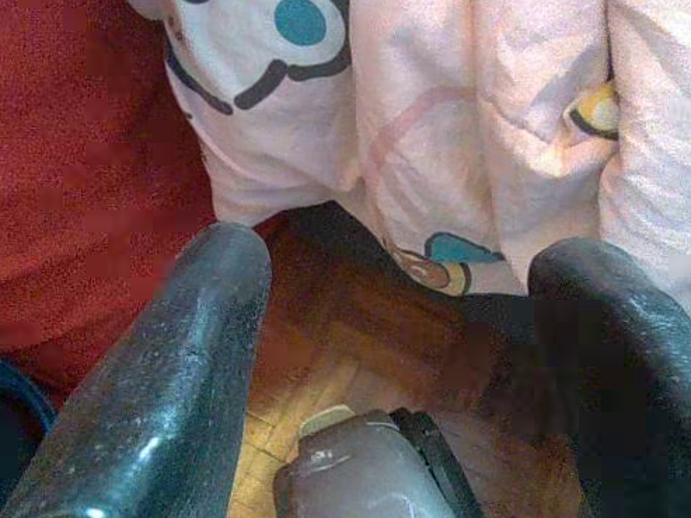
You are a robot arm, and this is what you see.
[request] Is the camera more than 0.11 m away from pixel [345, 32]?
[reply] Yes
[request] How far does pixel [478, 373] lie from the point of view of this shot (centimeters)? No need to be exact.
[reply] 57
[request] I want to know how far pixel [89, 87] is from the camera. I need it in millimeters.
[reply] 342
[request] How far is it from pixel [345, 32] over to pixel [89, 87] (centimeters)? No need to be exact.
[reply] 18
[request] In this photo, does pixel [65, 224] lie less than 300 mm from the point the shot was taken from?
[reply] No
